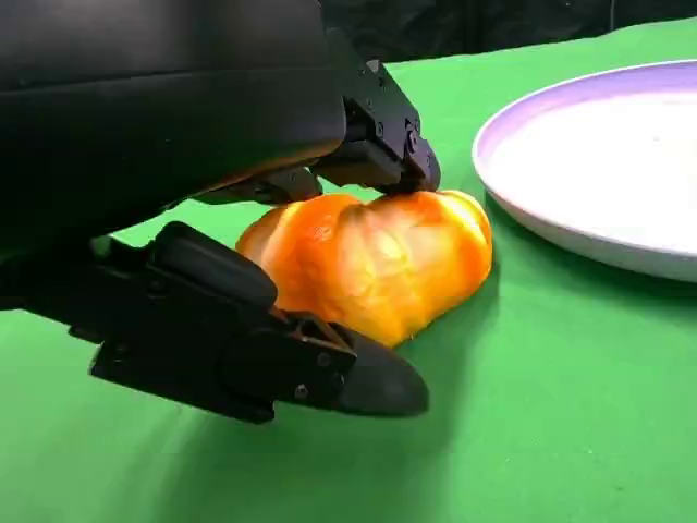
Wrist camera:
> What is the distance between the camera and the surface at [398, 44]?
The camera is 761 millimetres from the surface at [398, 44].
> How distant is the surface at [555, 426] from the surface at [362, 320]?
It's about 62 millimetres.
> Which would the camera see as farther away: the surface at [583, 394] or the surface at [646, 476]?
The surface at [583, 394], I'd say.
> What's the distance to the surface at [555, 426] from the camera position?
I'd estimate 117 millimetres.
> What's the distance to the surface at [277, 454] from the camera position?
128 millimetres from the camera.
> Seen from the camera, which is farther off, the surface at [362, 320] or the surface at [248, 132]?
The surface at [362, 320], by depth.
